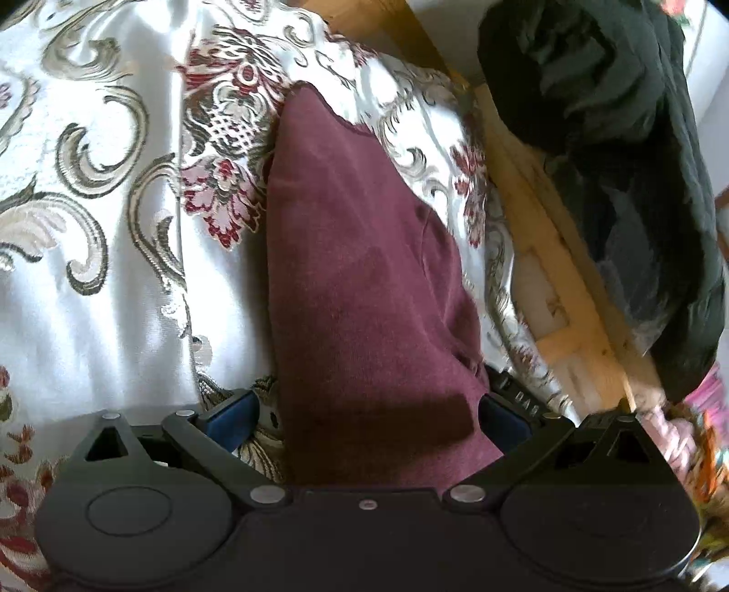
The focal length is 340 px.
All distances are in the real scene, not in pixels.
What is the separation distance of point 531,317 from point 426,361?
46.2cm

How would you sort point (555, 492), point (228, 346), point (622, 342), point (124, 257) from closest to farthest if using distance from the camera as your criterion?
point (555, 492)
point (124, 257)
point (228, 346)
point (622, 342)

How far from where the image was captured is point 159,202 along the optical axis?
12.4cm

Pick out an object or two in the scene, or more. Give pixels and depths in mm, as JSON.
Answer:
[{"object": "white bedspread", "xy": [114, 181], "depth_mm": 109}, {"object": "maroon garment", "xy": [356, 254], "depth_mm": 177}, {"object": "dark garment", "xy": [614, 136], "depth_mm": 315}]

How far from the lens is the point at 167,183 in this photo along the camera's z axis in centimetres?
12.7

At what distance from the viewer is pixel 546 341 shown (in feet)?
1.712

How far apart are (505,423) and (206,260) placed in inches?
6.13

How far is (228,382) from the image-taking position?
0.456 ft

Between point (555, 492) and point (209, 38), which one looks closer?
point (555, 492)

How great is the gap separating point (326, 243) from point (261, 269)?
0.043 meters

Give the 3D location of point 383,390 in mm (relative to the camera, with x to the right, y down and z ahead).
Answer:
(6, 34, 141)

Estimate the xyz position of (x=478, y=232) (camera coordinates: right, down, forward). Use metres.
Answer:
(0.159, -0.111, 0.468)

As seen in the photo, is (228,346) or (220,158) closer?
(228,346)

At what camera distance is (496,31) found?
272mm

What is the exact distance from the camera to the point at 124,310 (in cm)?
10.5

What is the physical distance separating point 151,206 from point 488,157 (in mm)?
600

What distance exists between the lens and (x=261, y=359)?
0.160m

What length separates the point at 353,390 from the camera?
0.141 metres
